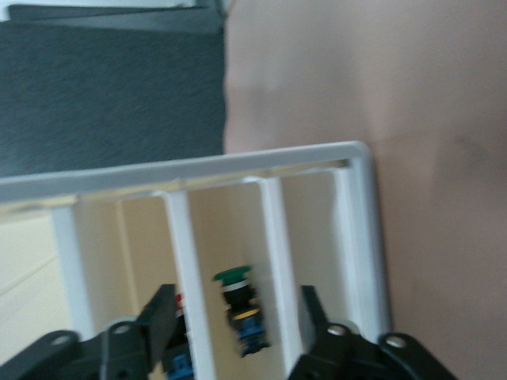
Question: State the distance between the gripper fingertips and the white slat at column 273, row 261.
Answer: ~7.1 cm

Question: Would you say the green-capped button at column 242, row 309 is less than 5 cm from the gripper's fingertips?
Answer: no

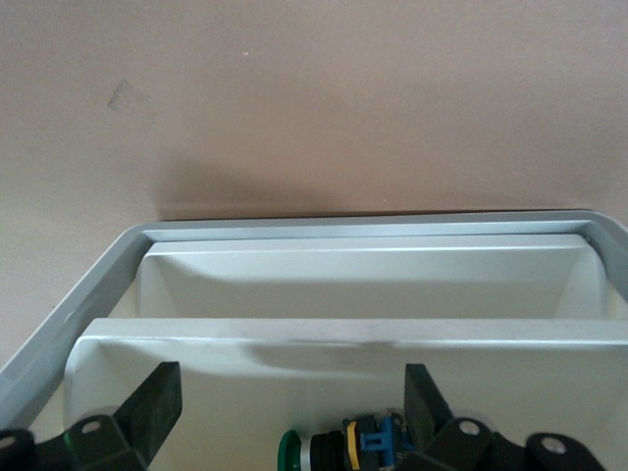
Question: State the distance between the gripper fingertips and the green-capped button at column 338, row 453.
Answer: ~5.3 cm

